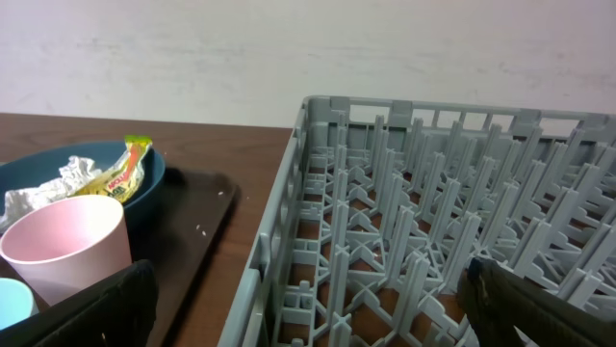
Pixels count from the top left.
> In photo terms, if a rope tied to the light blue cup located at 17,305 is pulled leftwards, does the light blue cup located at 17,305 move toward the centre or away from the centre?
Away from the centre.
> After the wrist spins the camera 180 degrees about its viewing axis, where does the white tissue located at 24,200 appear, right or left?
Right.
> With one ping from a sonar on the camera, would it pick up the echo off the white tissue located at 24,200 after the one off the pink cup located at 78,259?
Yes.
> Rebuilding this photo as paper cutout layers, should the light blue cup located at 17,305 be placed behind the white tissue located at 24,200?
No.
